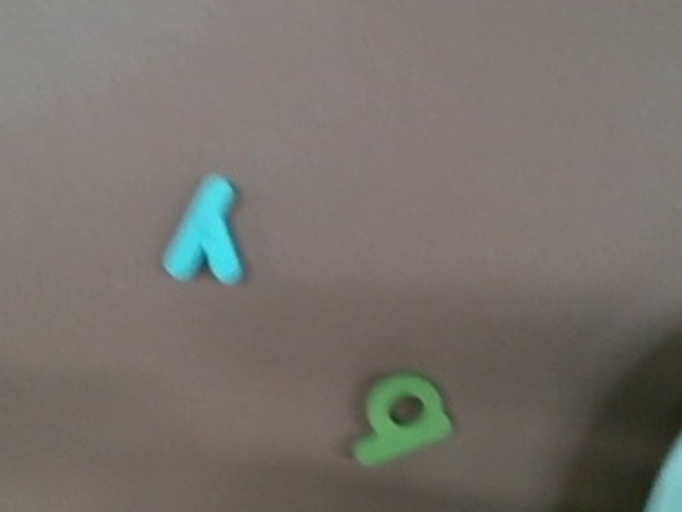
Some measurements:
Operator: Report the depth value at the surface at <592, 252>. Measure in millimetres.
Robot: 283 mm.
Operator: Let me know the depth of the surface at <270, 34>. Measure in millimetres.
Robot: 273 mm.
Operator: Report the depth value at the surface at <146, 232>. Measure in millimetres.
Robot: 281 mm.
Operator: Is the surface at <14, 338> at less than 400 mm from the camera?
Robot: Yes.
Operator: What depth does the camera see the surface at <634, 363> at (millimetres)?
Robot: 287 mm.
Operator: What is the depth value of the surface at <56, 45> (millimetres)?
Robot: 273 mm.
